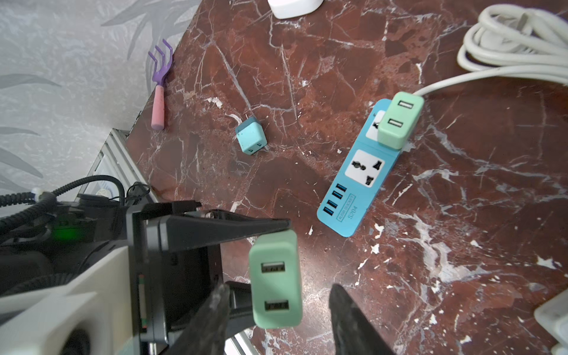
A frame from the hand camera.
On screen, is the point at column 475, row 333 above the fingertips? No.
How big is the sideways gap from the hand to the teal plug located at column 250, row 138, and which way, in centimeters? 3.8cm to the left, roughly.
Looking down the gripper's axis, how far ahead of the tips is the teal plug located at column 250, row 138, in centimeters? I'd say 25.7cm.
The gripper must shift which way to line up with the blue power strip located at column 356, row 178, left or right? Confirmed: right.
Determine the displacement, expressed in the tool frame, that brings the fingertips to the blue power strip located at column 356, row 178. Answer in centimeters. You'd move 10.0cm to the right, 2.1cm down and 15.3cm forward.
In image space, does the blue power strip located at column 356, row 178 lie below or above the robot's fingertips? In the 2D image, the blue power strip located at column 356, row 178 is above the robot's fingertips.
